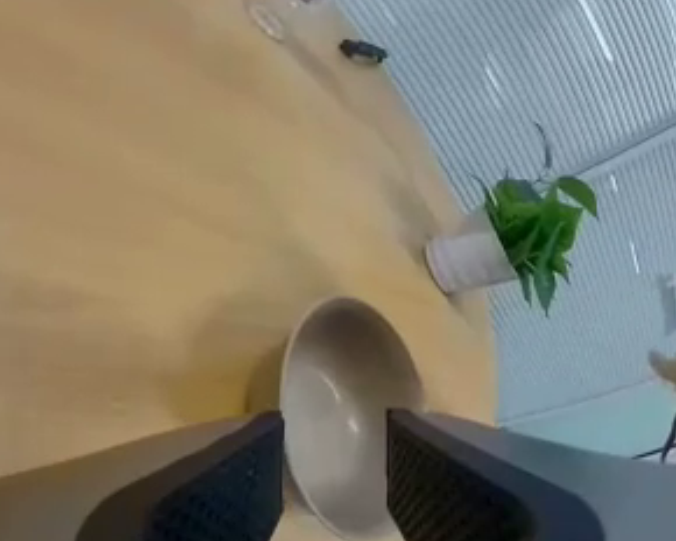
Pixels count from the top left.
Query: Estimate the distance that separates the point at <124, 197> and the point at <131, 68>. Use centimetres. Round it. Tell me briefly.
Result: The point at <124, 197> and the point at <131, 68> are 10cm apart.
Query: The point at <124, 197> is how far from the camera in centimetres? Round it. Answer in a sentence.
Result: The distance between the lens and the point at <124, 197> is 15cm.
Query: Can you measure the point at <404, 92> to the point at <423, 334> in centimetres? Round it. Answer in a sentence.
Result: Going straight from the point at <404, 92> to the point at <423, 334> covers 73cm.
Query: Which of the point at <131, 68> or the point at <423, 334> is the shorter distance from the camera? Answer in a sentence.
Result: For the point at <131, 68> versus the point at <423, 334>, closer to the camera is the point at <131, 68>.
Query: So how far away from us is the point at <175, 208> in this picture in centimetres? Round it. Tell me briefly.
Result: The point at <175, 208> is at a depth of 18cm.
Query: What is the true 3D distance from the point at <479, 234> to the point at <145, 99> in centimetres? Round it. Answer in a sentence.
Result: The actual distance between the point at <479, 234> and the point at <145, 99> is close to 36cm.
Query: Which is nearer to us in this shot, the point at <404, 92> or the point at <145, 99>? Answer in a sentence.
Result: Between the point at <404, 92> and the point at <145, 99>, the one that comes first in depth is the point at <145, 99>.
